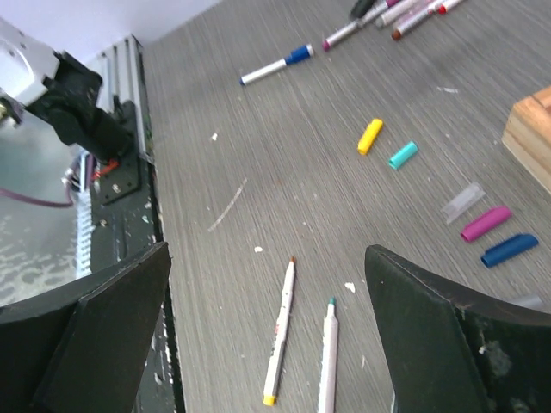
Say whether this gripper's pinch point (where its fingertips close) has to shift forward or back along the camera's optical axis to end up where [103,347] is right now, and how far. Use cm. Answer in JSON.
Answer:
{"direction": "back", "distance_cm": 5.8}

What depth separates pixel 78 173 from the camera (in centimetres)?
55.2

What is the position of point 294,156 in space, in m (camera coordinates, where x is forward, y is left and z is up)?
(0.406, -0.029, 0.065)

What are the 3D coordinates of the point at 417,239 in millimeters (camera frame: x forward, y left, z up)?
(311, -135, -27)

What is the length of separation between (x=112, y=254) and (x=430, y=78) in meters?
0.448

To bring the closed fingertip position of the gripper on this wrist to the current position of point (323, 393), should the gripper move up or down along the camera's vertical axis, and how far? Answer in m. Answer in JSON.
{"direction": "down", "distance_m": 0.134}

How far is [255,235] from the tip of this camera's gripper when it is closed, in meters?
0.230

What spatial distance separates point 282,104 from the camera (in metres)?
0.451

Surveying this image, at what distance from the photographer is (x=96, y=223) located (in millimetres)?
481

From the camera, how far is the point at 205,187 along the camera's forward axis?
1.438 ft

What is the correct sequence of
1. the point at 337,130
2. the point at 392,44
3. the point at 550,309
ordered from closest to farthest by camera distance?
the point at 550,309
the point at 337,130
the point at 392,44

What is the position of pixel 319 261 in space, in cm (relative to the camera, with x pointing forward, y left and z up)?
(33.7, -4.9, -5.1)

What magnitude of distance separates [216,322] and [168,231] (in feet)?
0.457

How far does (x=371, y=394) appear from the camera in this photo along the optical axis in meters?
0.272

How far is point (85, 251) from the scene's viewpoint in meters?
0.464

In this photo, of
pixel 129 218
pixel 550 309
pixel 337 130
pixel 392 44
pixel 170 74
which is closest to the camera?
pixel 550 309

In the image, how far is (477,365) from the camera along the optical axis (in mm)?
69

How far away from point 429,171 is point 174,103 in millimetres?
399

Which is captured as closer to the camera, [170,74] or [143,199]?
[143,199]

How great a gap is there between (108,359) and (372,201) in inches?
11.61

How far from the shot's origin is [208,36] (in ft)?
1.941

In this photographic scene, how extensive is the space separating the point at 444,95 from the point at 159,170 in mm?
376

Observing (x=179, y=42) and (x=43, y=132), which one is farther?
(x=43, y=132)

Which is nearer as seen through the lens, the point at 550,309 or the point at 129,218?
the point at 550,309

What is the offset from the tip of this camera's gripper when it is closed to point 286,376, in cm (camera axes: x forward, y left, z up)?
(15.2, -1.6, -13.1)

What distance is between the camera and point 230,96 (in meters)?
0.498

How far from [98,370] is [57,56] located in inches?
17.79
